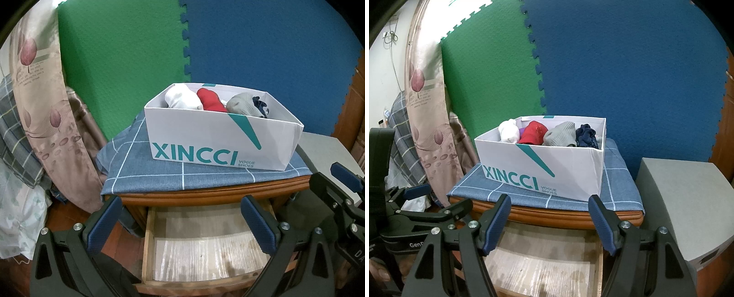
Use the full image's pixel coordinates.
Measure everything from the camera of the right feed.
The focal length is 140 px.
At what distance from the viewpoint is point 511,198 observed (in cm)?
26.7

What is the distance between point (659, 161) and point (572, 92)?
43.5 cm

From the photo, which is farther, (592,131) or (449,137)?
(449,137)

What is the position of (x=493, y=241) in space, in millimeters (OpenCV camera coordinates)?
(-36, 54, 74)

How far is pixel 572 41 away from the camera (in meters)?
0.390

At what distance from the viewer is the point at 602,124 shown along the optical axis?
374mm

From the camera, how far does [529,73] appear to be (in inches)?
20.52

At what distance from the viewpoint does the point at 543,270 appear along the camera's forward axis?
31.0cm

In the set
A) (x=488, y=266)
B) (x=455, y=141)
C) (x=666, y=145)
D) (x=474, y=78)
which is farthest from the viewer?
(x=455, y=141)

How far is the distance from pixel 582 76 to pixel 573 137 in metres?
0.327

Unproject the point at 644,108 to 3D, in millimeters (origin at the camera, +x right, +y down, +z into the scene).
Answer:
(390, -204, 451)

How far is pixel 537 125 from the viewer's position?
355 mm

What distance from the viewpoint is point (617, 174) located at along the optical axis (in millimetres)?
322

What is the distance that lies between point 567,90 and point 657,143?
47.5 centimetres

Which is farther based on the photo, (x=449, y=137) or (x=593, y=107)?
(x=449, y=137)

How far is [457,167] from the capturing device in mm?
660

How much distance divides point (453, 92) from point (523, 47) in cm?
54.8

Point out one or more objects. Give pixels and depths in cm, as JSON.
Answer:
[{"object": "blue mat", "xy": [631, 79], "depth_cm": 41.2}, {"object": "white roll", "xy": [509, 134], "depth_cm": 31.4}]
